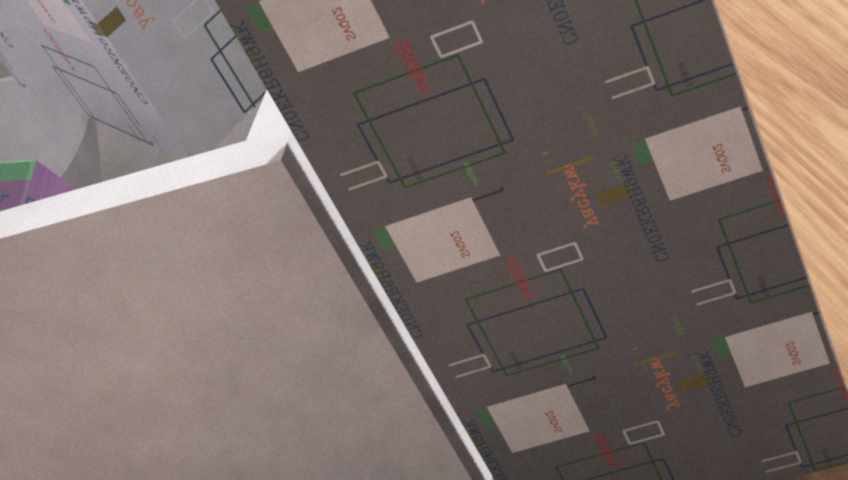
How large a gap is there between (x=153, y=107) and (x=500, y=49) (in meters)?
0.208

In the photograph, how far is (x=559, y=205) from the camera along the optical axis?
0.283m

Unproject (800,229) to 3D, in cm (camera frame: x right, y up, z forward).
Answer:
(10.8, 0.3, 39.7)

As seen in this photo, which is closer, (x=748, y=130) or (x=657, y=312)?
(x=748, y=130)

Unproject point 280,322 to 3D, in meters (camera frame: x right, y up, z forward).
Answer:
(-0.035, -0.020, 0.332)

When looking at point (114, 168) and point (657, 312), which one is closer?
point (657, 312)

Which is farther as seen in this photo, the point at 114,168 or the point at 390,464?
the point at 114,168

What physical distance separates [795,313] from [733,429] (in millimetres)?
37

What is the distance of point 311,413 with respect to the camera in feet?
1.153

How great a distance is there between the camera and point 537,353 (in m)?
0.308

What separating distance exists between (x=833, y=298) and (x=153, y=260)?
0.591 ft

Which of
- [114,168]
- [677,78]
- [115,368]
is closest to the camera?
[677,78]

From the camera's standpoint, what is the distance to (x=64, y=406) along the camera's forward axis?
364 mm

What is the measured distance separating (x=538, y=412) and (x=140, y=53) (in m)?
0.189

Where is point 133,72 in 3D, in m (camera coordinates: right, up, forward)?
(-0.091, 0.052, 0.432)

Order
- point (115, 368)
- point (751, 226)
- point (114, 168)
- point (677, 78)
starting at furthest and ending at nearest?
point (114, 168), point (115, 368), point (751, 226), point (677, 78)

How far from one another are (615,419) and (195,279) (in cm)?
10.4

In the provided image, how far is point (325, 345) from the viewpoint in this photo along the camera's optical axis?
1.098ft

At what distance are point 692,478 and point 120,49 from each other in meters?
0.218

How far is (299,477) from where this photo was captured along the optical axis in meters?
0.369

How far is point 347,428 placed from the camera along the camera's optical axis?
353 millimetres

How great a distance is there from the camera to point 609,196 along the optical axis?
281mm

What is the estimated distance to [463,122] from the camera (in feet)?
0.890
